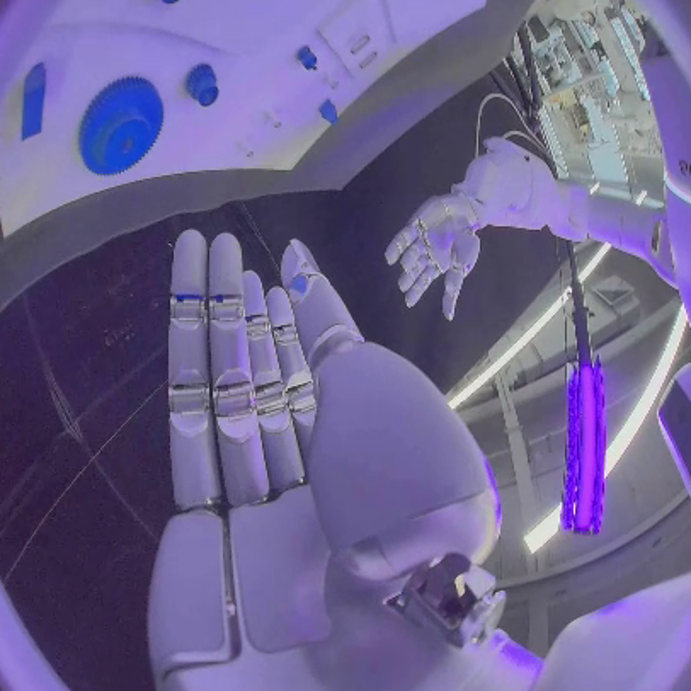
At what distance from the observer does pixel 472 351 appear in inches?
41.68

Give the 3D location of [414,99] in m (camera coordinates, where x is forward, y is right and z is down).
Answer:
(0.318, 0.126, -0.363)

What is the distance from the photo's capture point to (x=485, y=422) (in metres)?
2.585

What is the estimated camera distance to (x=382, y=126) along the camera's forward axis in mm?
364

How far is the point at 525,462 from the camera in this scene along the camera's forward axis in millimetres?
1841

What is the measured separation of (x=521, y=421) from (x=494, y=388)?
486 mm

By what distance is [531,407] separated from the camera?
228.2 cm

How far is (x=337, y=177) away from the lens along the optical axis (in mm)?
501

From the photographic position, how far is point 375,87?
22.9 cm

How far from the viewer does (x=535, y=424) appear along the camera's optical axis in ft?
7.012

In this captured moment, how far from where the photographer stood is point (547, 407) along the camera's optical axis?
216.4cm

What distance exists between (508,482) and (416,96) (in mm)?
2963

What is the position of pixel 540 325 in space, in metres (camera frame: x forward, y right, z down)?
(1.959, 2.121, -0.167)

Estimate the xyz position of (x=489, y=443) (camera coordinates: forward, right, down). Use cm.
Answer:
(245.0, 180.4, 99.0)
